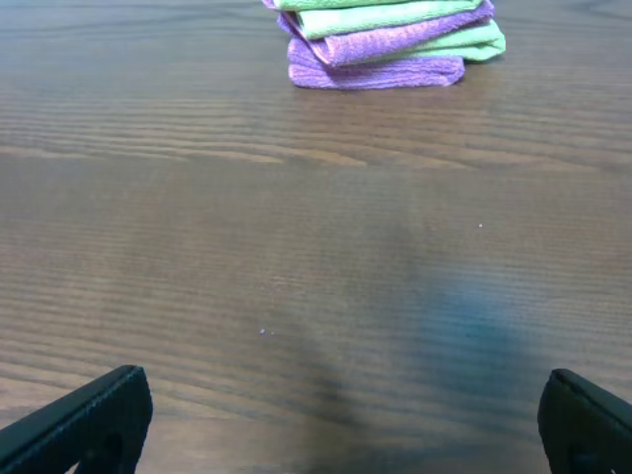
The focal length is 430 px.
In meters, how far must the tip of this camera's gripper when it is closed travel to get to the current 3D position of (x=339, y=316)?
0.14

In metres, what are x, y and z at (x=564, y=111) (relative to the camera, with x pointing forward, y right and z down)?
(0.322, 0.194, -0.098)

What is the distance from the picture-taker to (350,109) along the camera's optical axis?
35.3 cm

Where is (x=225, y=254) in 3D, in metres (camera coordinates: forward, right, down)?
(0.271, -0.056, 0.011)

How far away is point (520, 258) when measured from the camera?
0.24 m

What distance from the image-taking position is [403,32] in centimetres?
32.7

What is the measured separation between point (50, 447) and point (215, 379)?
6.20 inches

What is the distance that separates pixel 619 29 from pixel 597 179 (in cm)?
21.9

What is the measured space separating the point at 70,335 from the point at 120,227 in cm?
8.0

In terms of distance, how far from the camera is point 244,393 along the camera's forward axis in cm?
21.4

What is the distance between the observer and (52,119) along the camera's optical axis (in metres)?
0.40

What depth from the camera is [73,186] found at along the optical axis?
1.089 ft

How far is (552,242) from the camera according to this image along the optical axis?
24.7cm

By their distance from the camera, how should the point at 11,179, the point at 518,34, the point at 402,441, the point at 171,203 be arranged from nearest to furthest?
the point at 402,441 < the point at 171,203 < the point at 11,179 < the point at 518,34

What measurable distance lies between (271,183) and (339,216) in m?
0.06

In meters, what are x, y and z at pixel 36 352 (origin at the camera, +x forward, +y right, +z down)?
(0.244, -0.155, 0.064)

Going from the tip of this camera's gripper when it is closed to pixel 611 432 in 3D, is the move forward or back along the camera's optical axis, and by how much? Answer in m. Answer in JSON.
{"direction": "back", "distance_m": 0.026}

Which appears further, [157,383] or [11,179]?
[11,179]

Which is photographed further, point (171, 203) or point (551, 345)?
point (171, 203)

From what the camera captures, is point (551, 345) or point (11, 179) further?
point (11, 179)

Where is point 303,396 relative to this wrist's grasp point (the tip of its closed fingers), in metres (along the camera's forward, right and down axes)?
(0.114, -0.010, 0.044)

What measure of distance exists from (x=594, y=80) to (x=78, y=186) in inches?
16.58

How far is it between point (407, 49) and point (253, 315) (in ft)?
0.82

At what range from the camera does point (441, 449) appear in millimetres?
186

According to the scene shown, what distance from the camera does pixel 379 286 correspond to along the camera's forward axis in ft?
0.80

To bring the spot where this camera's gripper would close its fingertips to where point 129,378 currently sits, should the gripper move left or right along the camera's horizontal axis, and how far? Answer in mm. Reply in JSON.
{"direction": "left", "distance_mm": 44}

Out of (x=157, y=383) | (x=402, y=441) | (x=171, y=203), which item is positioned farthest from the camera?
(x=171, y=203)
